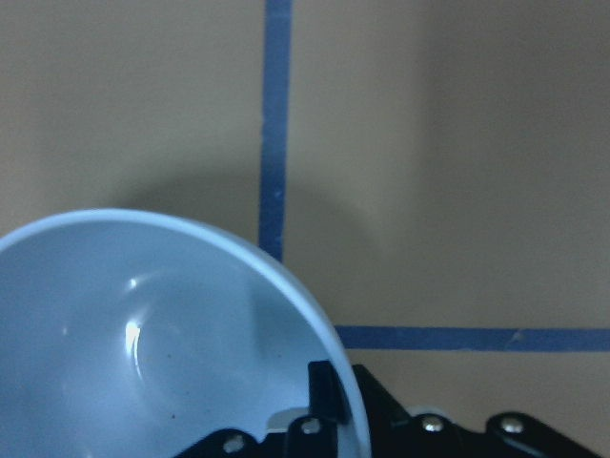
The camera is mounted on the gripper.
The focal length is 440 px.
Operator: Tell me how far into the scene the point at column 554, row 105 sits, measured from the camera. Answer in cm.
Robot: ~17.0 cm
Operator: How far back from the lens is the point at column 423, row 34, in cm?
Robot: ~16.6 cm
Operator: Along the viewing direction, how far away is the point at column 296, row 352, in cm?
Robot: ~16.9 cm
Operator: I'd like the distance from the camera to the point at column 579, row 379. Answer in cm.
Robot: ~18.9 cm
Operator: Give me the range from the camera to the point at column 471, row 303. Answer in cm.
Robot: ~18.3 cm
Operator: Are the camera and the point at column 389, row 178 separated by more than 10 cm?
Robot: yes
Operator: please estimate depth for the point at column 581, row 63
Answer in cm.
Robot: ~16.7 cm
